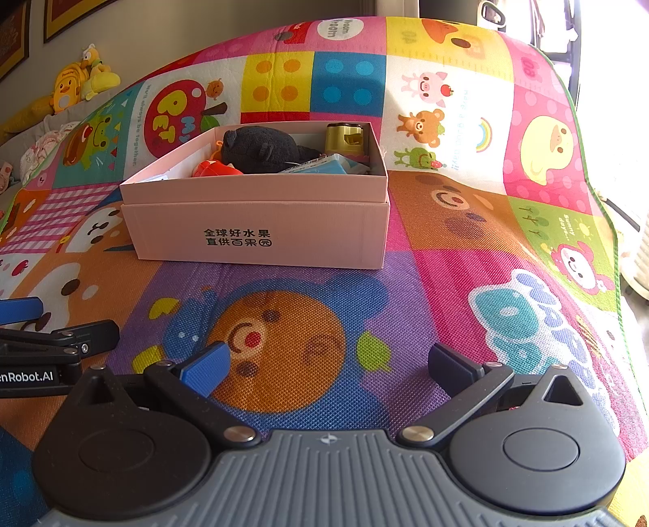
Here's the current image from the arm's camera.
What's the distance to point (256, 298) from the camera position?
18.8 cm
closer one? point (208, 278) / point (354, 159)
Point (208, 278)
Where along the depth axis is point (103, 383), counting from the camera?
6.9 cm
Of point (82, 320) and point (512, 208), which is a longer way from the camera?
Point (512, 208)
How much distance separates the camera from point (188, 95)?
36.0 cm
